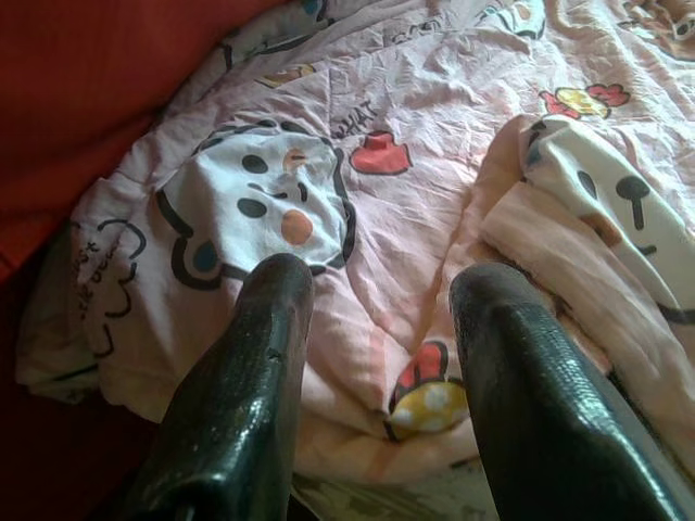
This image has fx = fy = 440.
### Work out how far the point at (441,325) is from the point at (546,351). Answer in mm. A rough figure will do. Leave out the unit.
219

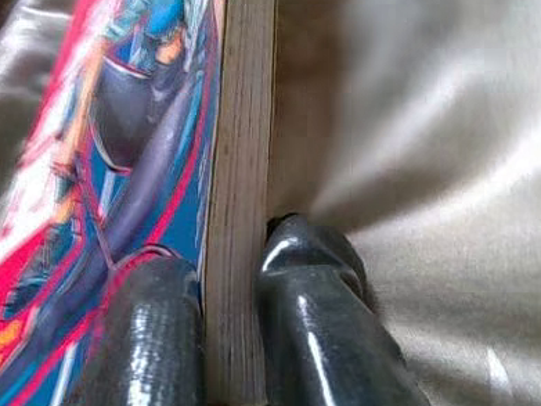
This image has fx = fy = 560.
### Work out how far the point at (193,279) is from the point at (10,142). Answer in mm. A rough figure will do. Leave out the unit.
190

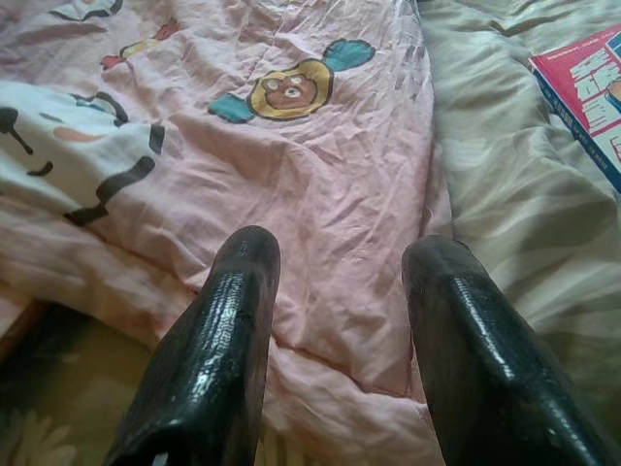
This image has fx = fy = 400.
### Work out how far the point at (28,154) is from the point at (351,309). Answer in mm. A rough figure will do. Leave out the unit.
224

